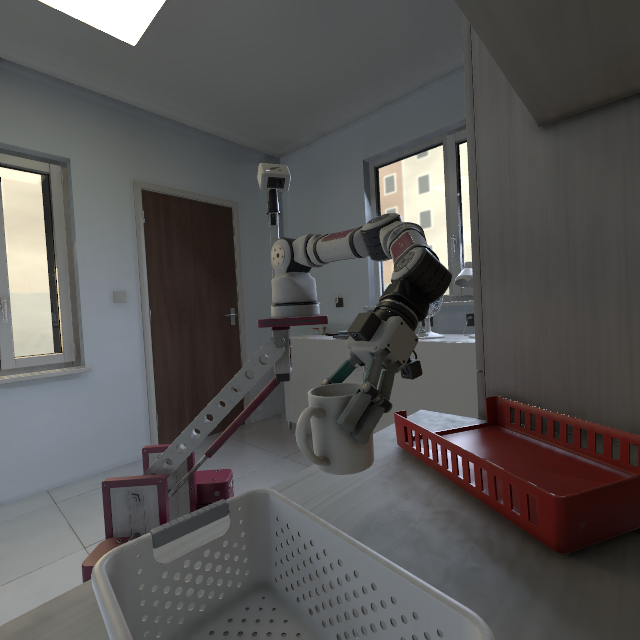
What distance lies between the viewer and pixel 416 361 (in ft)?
1.682

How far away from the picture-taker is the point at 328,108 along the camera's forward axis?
2.774 meters

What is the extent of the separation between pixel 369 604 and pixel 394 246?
0.553 meters

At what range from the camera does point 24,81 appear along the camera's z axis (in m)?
2.145

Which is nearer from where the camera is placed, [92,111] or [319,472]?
[319,472]

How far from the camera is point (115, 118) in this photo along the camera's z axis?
2.510 meters

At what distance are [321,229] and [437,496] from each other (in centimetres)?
300.4

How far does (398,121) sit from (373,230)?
234.4 centimetres

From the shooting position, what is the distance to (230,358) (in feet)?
10.365

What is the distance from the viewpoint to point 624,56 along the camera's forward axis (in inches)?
20.06

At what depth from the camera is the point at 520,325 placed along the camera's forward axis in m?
0.749

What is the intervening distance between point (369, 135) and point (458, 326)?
66.90 inches

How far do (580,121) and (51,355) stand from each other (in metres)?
2.797

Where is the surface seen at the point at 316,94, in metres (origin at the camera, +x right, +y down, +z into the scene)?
(-0.026, -1.652, 2.586)

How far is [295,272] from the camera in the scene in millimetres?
1129

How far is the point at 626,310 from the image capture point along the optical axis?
0.632 m

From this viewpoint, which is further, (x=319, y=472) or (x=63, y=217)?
(x=63, y=217)

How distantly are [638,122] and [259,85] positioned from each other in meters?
2.446

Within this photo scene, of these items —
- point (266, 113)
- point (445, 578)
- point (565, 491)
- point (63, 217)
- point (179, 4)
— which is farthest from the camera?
point (266, 113)

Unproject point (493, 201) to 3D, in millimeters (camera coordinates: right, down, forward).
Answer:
(379, -259, 771)

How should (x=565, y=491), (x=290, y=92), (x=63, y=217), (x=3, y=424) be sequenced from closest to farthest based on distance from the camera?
(x=565, y=491), (x=3, y=424), (x=63, y=217), (x=290, y=92)

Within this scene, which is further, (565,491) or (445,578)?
(565,491)

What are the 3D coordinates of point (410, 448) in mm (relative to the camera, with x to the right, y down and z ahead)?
(164, 233, 639)
